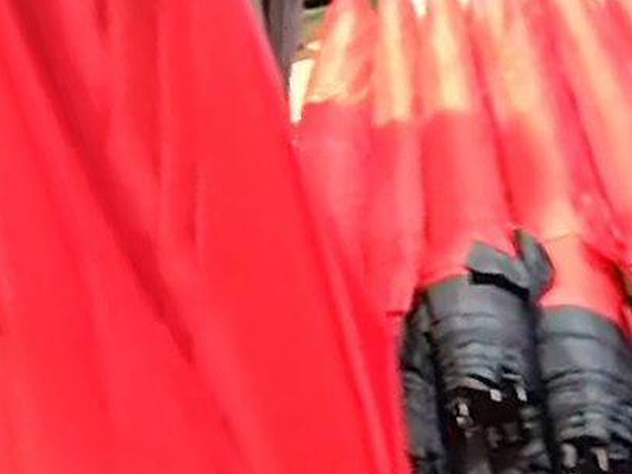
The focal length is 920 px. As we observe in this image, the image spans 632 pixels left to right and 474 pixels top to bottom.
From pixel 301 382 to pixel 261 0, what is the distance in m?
0.506

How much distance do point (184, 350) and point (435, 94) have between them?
0.577 meters

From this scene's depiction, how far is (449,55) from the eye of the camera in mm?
769

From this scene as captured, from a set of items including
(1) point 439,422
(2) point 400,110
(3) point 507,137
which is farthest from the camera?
(2) point 400,110

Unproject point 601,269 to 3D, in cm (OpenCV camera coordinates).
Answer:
(16.6, 1.9, 51.9)

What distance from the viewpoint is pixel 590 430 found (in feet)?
1.464

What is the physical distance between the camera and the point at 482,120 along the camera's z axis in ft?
2.243

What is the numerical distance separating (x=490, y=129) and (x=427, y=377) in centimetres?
23.1

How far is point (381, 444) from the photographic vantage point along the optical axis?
0.698 ft

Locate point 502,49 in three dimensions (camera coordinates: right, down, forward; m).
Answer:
(0.152, -0.153, 0.726)

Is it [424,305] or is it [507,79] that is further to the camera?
[507,79]

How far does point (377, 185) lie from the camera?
664 mm

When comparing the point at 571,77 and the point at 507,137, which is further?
the point at 571,77

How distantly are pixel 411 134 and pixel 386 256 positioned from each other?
133mm

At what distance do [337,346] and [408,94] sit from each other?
56.2cm

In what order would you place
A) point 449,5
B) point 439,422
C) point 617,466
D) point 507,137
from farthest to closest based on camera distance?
point 449,5 → point 507,137 → point 439,422 → point 617,466

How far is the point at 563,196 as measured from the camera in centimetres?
56.7

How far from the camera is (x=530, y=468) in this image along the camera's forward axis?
484 millimetres

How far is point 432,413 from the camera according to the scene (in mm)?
510

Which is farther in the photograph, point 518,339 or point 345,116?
point 345,116

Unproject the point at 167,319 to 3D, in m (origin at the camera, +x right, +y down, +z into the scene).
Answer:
(-0.027, 0.015, 0.175)

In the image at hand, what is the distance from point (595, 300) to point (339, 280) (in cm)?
34.4

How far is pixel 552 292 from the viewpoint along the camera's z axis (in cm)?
51.6
